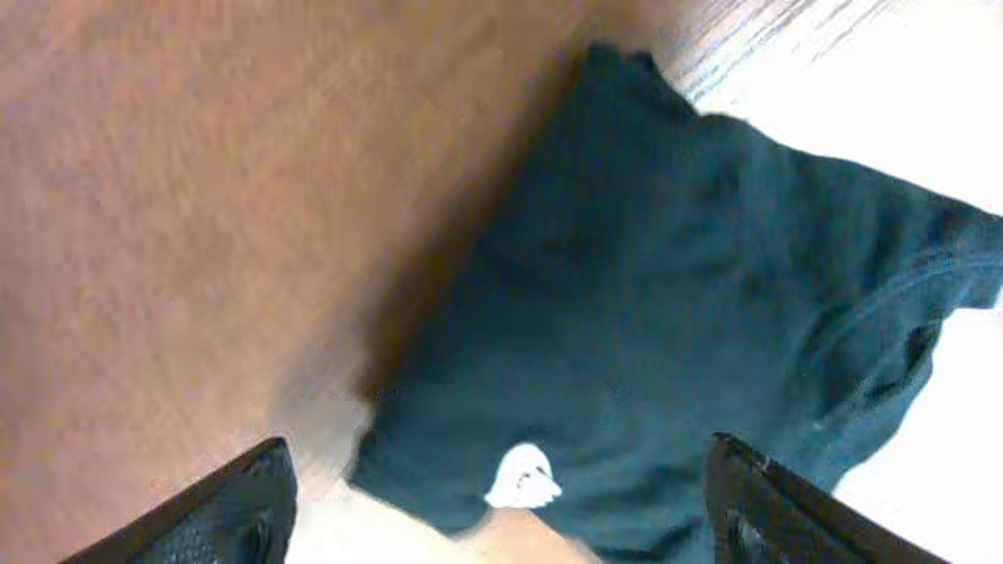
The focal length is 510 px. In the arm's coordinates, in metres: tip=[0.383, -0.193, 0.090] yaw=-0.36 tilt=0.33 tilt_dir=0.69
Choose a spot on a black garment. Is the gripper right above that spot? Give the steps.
Black garment: pixel (715, 281)
Spot straight below the gripper: (465, 357)
Error right in the picture ≈ 0.082 m
Error up in the picture ≈ 0.022 m
Picture right, in the arm's axes = (cos(yaw), sin(yaw)) = (cos(-0.36), sin(-0.36)) = (0.936, -0.352)
Picture up, in the arm's axes = (-sin(yaw), cos(yaw)) = (0.352, 0.936)
Move = error right * picture right + error up * picture up = 0.082 * (0.936, -0.352) + 0.022 * (0.352, 0.936) = (0.084, -0.008) m
Goal = tip + move = (0.383, -0.193) + (0.084, -0.008) = (0.467, -0.201) m
Distance to move = sqrt(0.084^2 + (-0.008)^2) = 0.084 m
Lined up (within 0.02 m)? 0.084 >= 0.02, so no
